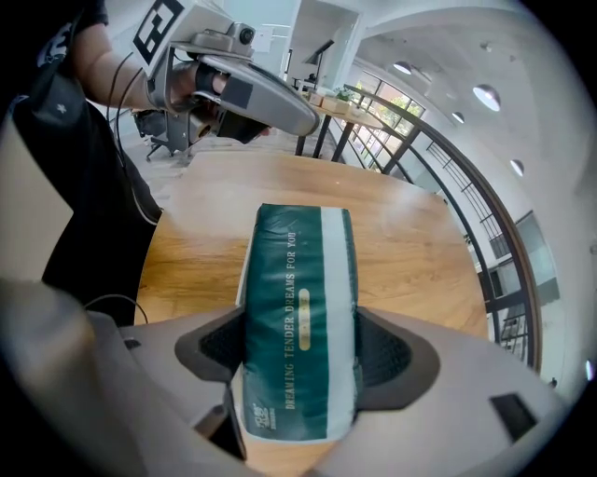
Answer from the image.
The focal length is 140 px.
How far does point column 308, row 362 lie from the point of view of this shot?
Depth: 6 cm.

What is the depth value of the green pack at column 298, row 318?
Depth: 8 cm.

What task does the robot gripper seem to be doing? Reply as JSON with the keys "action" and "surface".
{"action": "picking up or placing a soft package", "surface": "wooden table"}

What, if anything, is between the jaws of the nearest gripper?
It is holding a green and white soft pack with printed lettering.

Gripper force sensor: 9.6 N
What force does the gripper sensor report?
9.6 N

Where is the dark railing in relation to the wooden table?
The dark railing is next to the table, on its right side.

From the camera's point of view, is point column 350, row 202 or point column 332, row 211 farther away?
My answer is point column 350, row 202.

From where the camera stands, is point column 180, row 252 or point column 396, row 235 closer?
Point column 180, row 252, by the look of it.

